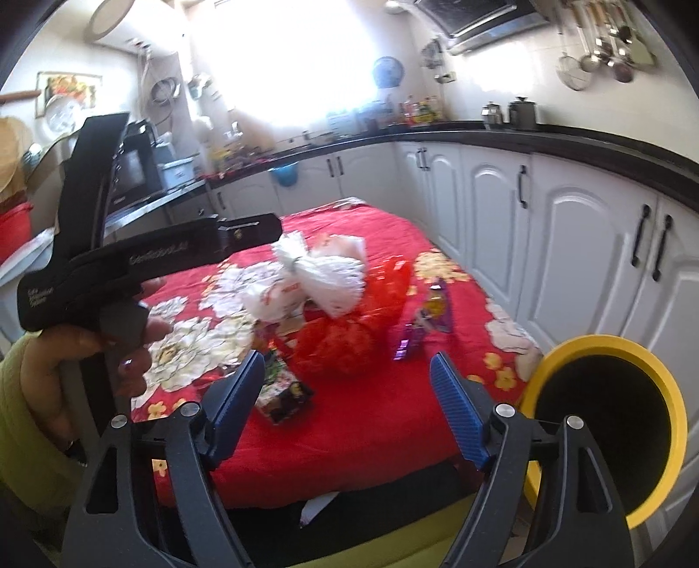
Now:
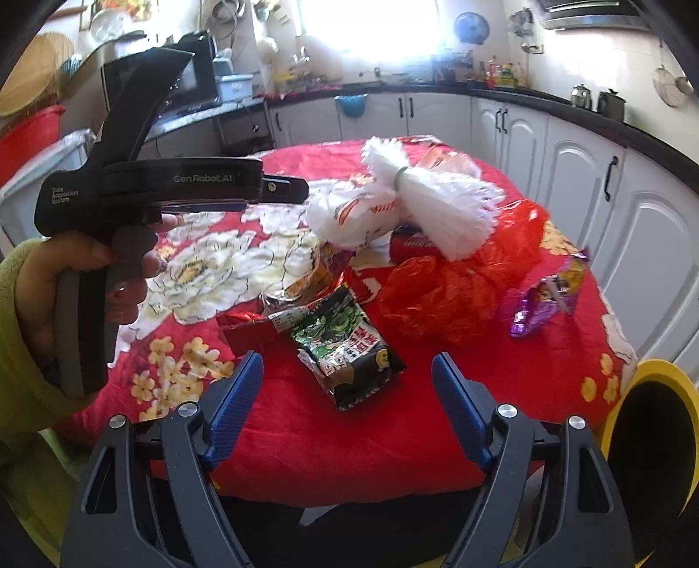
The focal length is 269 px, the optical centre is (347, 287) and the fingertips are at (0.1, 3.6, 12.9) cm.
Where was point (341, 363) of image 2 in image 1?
[271, 397]
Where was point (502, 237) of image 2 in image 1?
[375, 290]
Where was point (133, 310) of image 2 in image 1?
[141, 381]
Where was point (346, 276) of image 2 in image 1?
[275, 341]
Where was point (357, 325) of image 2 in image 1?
[280, 372]
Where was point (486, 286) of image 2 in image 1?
[359, 330]
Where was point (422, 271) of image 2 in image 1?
[313, 329]
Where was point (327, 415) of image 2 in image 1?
[270, 431]
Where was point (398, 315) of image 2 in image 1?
[305, 361]
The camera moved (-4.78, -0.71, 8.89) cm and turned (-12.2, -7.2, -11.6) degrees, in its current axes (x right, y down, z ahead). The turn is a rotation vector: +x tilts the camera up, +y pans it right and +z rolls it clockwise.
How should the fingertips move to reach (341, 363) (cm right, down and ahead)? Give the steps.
In image 1: (271, 397)
Lens distortion: too large to triangulate
Depth by eye ≈ 14.7 cm
Right of the camera ≈ -0.4 cm
Down from the camera ≈ 4.3 cm
From the fingertips = (right, down, depth) − fingertips = (-0.4, 4.3, 14.7) − (0.1, 3.6, 12.9) = (-0.5, 0.7, 1.8) cm
Between the fingers? no
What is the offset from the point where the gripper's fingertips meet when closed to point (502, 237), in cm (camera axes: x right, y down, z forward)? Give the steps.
In image 1: (375, 290)
Lens distortion: too large to triangulate
Depth by eye ≈ 17.2 cm
Right of the camera ≈ 11.4 cm
Down from the camera ≈ -3.7 cm
From the fingertips = (right, down, depth) − fingertips = (11.4, -3.7, 17.2) − (0.1, 3.6, 12.9) = (11.3, -7.3, 4.3) cm
Between the fingers? no
